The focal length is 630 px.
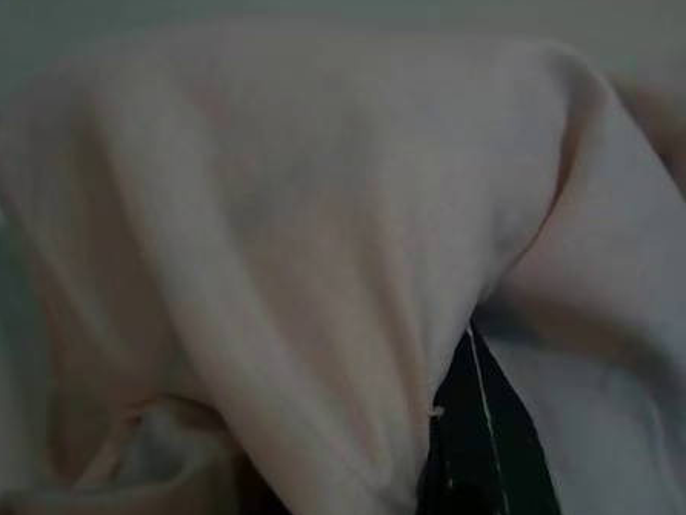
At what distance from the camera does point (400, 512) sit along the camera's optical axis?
0.06m

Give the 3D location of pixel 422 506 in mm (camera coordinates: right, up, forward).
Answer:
(8, -26, 66)

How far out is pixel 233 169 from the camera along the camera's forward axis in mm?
87

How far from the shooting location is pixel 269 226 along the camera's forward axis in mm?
78

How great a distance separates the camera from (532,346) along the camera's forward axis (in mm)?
102

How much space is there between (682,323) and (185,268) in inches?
3.05

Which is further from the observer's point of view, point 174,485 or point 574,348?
point 574,348

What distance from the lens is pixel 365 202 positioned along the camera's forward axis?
75mm

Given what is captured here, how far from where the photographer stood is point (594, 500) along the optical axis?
9.5 centimetres

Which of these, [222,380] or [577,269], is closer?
[222,380]

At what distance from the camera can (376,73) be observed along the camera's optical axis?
95 mm

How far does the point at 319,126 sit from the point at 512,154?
3.0 cm

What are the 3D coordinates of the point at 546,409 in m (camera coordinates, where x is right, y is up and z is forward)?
(0.032, -0.024, 0.100)

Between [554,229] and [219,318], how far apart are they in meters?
0.06

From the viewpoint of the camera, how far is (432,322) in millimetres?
70

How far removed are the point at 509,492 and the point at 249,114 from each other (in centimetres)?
6.2

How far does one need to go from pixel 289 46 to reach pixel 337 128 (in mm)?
27

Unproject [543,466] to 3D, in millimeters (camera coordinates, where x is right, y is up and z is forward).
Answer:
(22, -23, 69)

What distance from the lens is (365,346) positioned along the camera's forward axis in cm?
6.8

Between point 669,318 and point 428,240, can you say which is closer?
point 428,240
